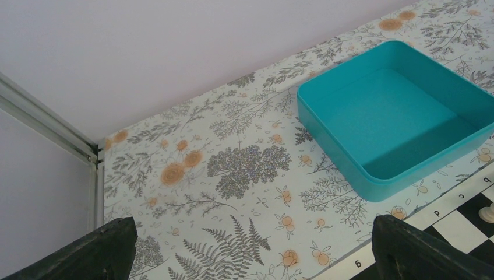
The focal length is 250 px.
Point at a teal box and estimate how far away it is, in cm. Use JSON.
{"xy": [397, 116], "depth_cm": 37.0}
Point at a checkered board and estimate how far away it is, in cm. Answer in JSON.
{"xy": [448, 219], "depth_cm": 28.3}
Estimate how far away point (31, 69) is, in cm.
37.8
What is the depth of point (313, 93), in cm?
40.0
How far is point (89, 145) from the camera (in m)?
0.501
